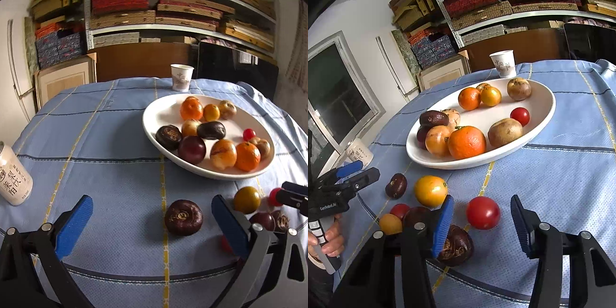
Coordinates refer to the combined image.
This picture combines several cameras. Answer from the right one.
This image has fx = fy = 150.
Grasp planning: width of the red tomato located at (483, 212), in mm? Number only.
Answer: 30
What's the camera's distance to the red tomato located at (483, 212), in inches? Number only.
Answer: 5
